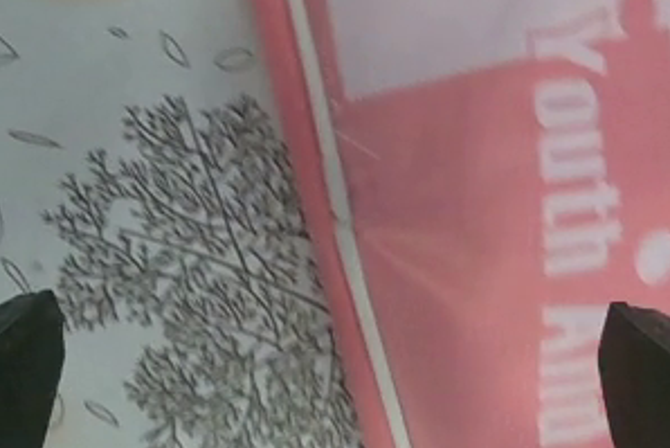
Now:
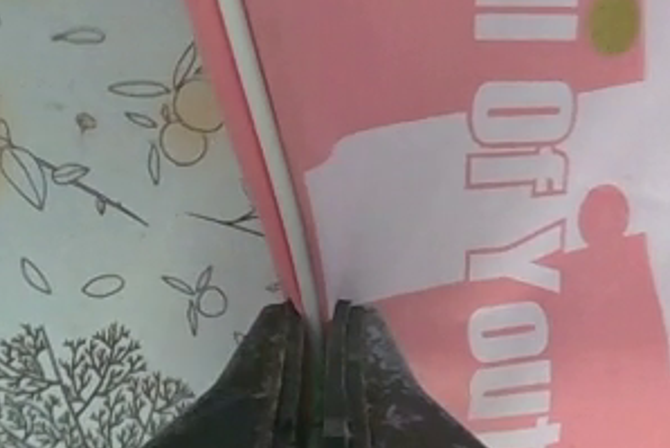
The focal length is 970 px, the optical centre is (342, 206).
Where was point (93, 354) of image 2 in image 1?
[227, 124]
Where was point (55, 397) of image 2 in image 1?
[195, 165]
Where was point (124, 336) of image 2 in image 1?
[254, 107]
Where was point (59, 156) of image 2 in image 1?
out of view
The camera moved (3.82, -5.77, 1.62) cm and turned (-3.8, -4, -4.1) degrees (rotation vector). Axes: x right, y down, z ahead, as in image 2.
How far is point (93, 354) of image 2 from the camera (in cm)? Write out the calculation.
Match in image 1: (227, 124)
Lens distortion: small
With the camera's turn undone = (227, 124) rotated by (3.8, 4, 4.1) degrees = (303, 54)
Parallax in y = 54 − 354 = -300 px
Pixels from centre = 54 − 206 = -152 px
Depth = (focal length × move down − pixels from centre × move ahead) / parallax = (970 × (-5.77) − (-152) × 1.62) / (-300) = (-5596.9 − (-246.24)) / (-300) = -5350.66 / (-300) = 17.8 cm
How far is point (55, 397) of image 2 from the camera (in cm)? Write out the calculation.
Match in image 1: (195, 165)
Lens distortion: small
With the camera's turn undone = (195, 165) rotated by (3.8, 4, 4.1) degrees = (269, 93)
Parallax in y = 93 − 397 = -304 px
Pixels from centre = 93 − 206 = -113 px
Depth = (focal length × move down − pixels from centre × move ahead) / parallax = (970 × (-5.77) − (-113) × 1.62) / (-304) = (-5596.9 − (-183.06)) / (-304) = -5413.84 / (-304) = 17.8 cm
